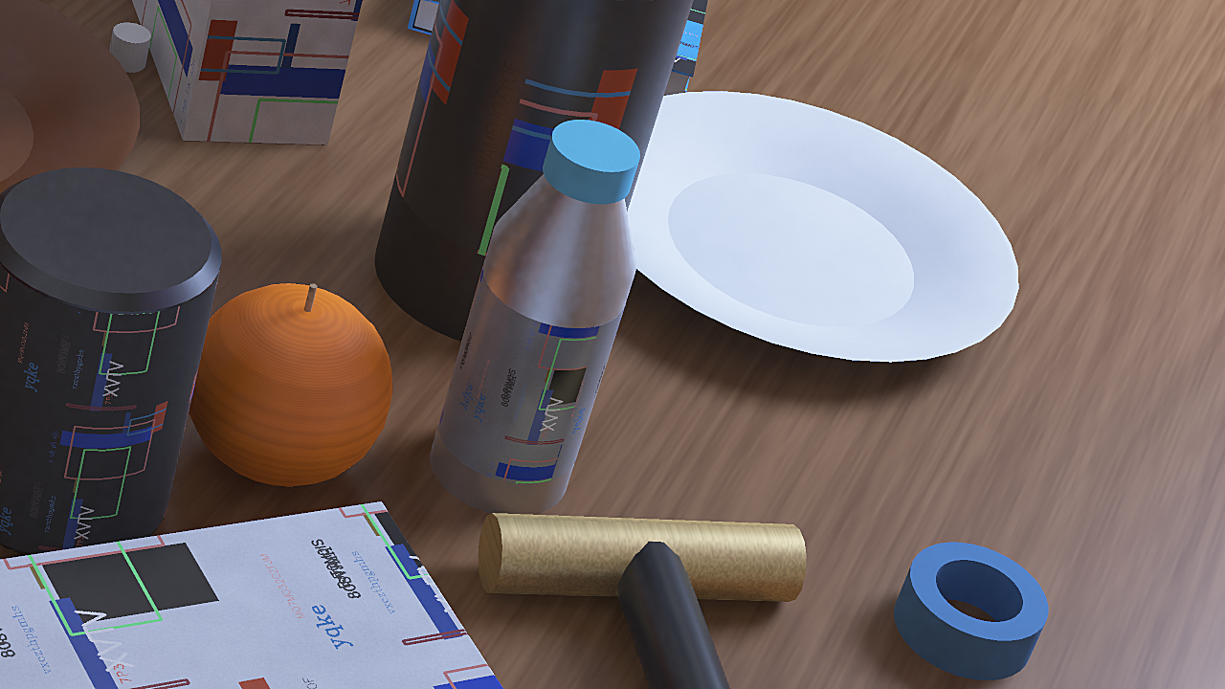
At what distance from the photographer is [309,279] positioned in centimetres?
114.7

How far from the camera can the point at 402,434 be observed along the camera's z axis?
1.09 metres

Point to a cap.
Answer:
[130,46]

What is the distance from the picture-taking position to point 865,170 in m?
1.29

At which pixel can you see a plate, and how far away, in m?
[815, 231], 1.258 m

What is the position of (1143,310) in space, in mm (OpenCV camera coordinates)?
(223, -14, 1281)

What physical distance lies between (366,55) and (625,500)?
0.935ft

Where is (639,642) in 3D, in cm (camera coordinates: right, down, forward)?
(0.9, 9.8, 100.8)

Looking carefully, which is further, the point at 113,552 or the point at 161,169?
the point at 161,169

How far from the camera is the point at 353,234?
3.865ft

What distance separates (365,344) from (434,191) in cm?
10.9

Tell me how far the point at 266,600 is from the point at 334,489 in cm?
14.1

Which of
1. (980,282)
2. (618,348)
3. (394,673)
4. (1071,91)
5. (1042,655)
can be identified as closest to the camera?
(394,673)

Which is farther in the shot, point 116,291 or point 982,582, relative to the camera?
point 982,582

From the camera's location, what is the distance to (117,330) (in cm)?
93.0

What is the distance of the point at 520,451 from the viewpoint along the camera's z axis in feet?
3.44

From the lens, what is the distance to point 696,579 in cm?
103.9

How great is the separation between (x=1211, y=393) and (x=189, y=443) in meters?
0.43

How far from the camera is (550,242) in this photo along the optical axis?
3.301 feet
